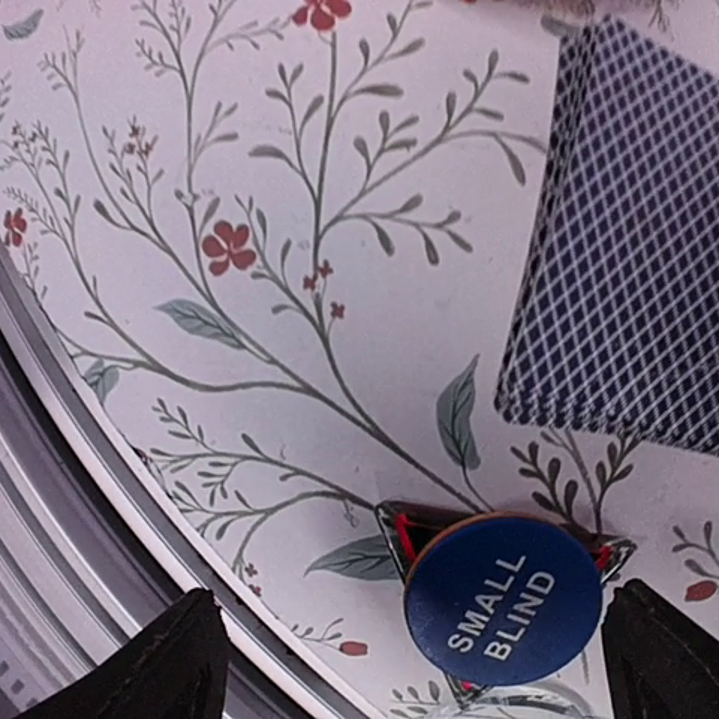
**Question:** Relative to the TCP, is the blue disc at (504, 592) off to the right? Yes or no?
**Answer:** Yes

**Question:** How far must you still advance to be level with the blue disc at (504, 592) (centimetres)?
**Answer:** About 1.3 cm

